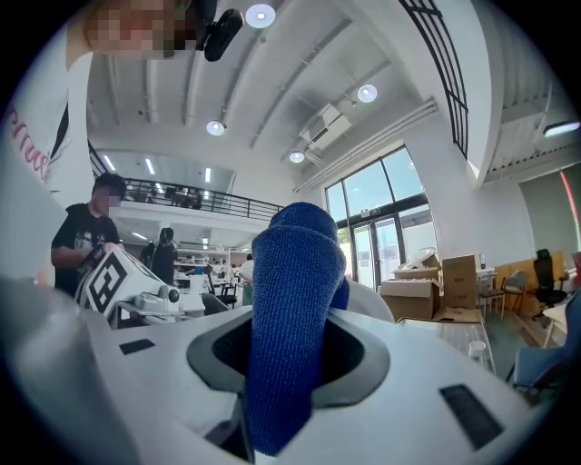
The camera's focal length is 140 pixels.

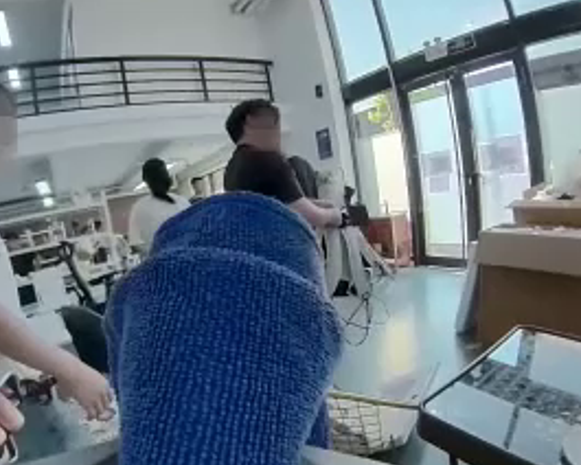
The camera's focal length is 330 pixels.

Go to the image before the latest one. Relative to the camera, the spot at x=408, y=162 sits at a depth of 3.10 meters.
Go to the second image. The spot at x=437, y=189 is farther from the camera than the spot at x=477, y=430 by 3.99 meters.
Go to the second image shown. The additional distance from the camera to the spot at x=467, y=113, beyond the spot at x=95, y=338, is 2.69 meters.
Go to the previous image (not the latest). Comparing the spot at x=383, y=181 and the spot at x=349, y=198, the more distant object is the spot at x=349, y=198.
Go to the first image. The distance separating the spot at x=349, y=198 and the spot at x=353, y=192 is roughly 0.28 meters.
